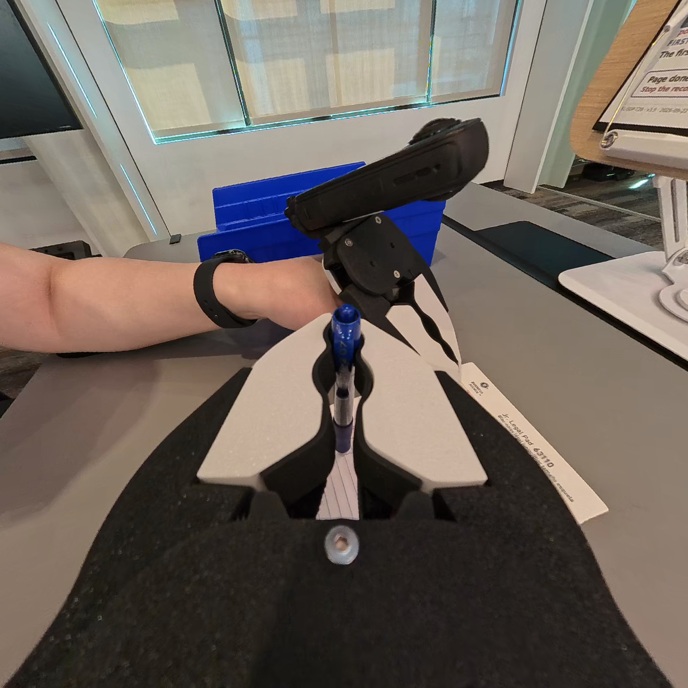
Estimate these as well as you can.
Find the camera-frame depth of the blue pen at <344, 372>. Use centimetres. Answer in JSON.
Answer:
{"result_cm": 11.8}
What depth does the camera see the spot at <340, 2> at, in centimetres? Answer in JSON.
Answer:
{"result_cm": 200.8}
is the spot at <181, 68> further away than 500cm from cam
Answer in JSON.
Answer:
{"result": false}
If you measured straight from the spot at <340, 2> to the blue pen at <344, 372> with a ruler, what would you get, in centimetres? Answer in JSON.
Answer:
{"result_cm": 304.4}
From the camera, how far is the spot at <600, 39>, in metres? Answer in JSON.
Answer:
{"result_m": 2.258}
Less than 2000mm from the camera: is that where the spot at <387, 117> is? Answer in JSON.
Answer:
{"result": false}
